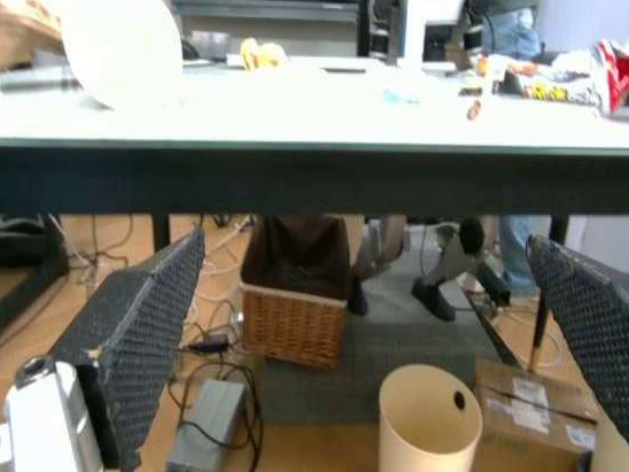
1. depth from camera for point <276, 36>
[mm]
about 2534 millimeters
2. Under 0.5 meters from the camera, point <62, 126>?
yes
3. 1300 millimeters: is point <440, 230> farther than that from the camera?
yes
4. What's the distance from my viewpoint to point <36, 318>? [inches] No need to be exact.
about 60 inches
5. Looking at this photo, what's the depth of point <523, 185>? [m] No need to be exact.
about 0.28 meters
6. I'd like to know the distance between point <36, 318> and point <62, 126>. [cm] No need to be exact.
about 160 centimeters
